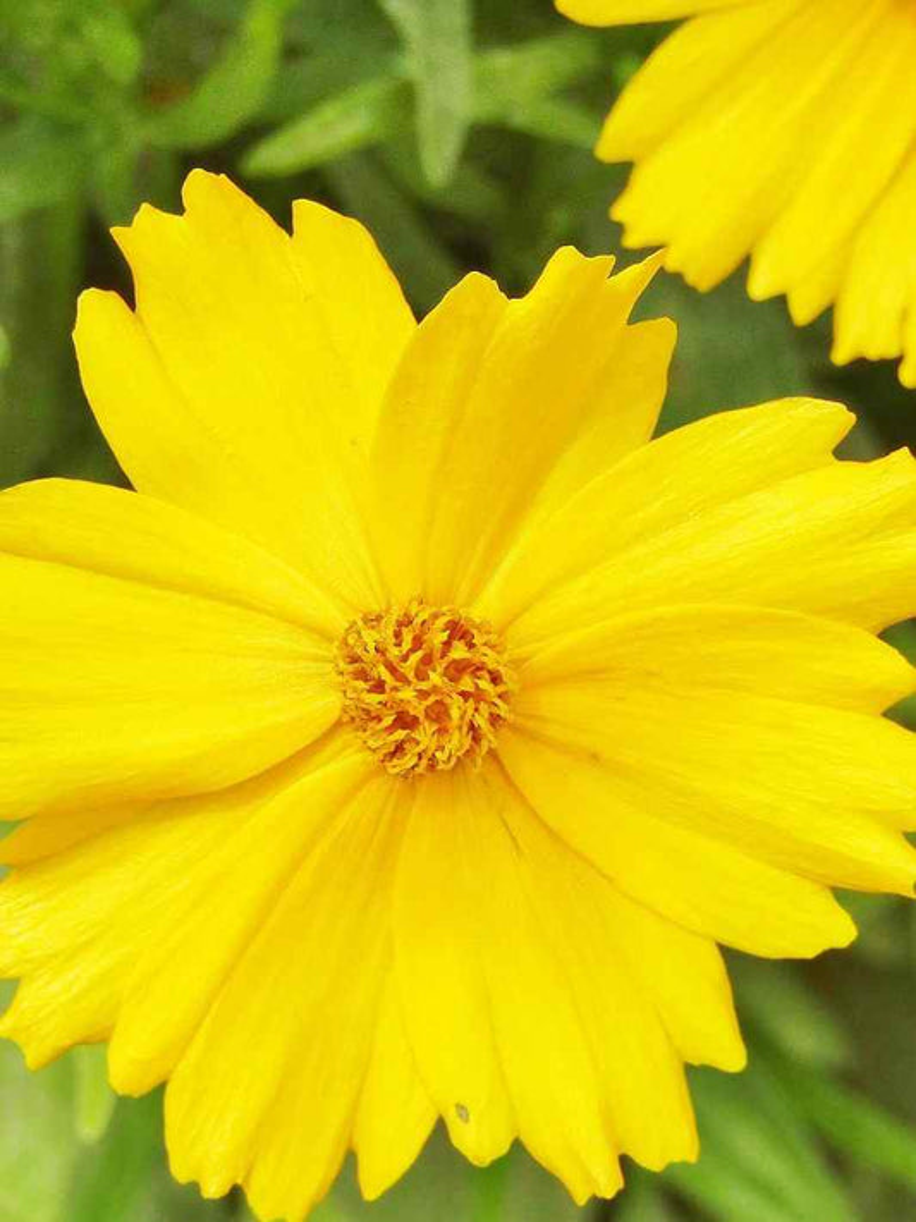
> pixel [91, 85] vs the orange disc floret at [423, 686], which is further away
Pixel [91, 85] lies farther out.
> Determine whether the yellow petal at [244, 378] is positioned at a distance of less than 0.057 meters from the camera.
no
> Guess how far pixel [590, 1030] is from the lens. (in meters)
It's roughly 0.144 meters from the lens.
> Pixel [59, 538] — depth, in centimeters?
That's 13.8 centimeters.
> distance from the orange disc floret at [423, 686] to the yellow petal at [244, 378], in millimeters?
Roughly 19 millimeters.
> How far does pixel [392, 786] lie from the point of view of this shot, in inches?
Somewhere near 5.7 inches.
